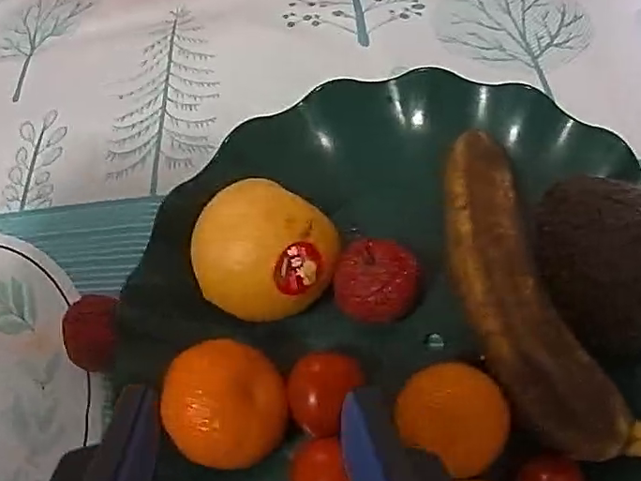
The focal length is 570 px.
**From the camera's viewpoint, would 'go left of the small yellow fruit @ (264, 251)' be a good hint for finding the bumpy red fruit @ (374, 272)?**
no

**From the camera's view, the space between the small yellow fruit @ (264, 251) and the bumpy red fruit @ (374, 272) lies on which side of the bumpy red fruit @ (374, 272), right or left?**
left

